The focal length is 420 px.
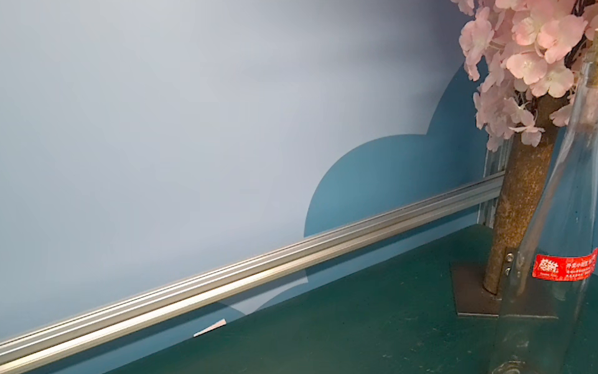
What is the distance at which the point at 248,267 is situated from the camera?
56.9 centimetres

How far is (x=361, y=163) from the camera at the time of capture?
664mm

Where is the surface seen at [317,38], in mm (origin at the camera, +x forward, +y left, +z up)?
(583, -28, 168)

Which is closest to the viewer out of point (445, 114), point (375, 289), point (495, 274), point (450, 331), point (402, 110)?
point (450, 331)

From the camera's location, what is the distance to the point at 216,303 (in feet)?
1.898

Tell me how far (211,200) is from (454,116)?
1.427 feet

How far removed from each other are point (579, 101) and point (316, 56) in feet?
1.104

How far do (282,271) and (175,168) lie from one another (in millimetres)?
182

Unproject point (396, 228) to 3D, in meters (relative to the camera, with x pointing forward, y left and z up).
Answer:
(0.662, -0.158, -0.065)

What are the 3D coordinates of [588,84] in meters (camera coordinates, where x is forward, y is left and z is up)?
(0.319, -0.223, 0.072)

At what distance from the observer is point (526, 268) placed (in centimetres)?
36.6

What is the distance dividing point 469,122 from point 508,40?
11.91 inches

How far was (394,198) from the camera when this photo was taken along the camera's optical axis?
28.20 inches

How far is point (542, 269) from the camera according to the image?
35.0cm

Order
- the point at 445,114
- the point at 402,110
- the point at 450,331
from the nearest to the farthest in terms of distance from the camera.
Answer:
the point at 450,331
the point at 402,110
the point at 445,114

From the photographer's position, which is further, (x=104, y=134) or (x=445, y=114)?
(x=445, y=114)

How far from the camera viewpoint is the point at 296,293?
2.091 feet

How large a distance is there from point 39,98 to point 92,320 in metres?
0.219

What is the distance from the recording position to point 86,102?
0.483m

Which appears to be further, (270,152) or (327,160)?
(327,160)

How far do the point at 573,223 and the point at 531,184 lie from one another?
0.198 metres

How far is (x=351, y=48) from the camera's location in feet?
1.996

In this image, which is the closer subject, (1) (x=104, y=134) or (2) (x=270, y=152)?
(1) (x=104, y=134)
